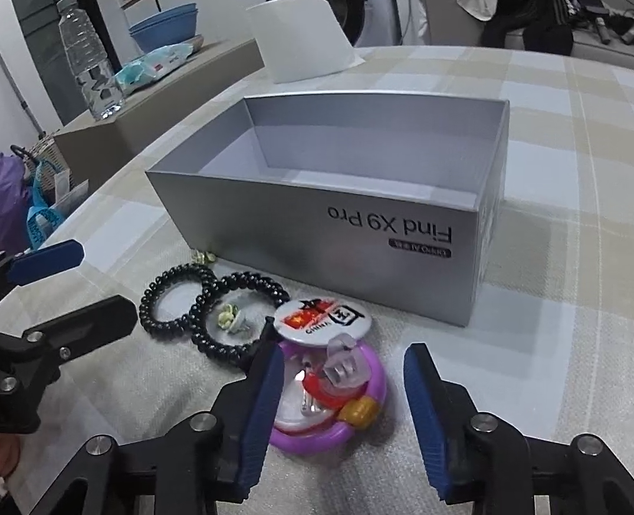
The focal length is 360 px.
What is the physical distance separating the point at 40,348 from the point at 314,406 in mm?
109

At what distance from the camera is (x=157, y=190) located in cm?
20.0

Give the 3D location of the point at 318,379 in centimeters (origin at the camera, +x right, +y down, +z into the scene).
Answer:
(0.0, 4.7, 13.4)

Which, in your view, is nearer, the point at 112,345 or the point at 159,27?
the point at 112,345

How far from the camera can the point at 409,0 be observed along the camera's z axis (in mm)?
1072

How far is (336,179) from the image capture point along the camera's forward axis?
245mm

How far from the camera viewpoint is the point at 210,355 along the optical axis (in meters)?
0.16

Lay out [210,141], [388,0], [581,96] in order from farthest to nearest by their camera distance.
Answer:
[388,0] → [581,96] → [210,141]

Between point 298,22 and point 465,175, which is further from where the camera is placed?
point 298,22

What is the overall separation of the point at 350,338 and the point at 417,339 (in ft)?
0.10

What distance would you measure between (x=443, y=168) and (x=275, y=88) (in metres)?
0.33

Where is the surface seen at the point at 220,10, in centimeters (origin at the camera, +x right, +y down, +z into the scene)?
(-51.0, -123.7, 147.6)

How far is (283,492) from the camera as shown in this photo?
4.53 inches

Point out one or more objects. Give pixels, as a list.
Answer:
- purple ring [335,403]

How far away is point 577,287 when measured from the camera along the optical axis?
0.463ft

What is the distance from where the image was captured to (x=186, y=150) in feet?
0.70

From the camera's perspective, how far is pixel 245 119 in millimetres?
249

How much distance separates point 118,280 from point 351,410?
0.641ft
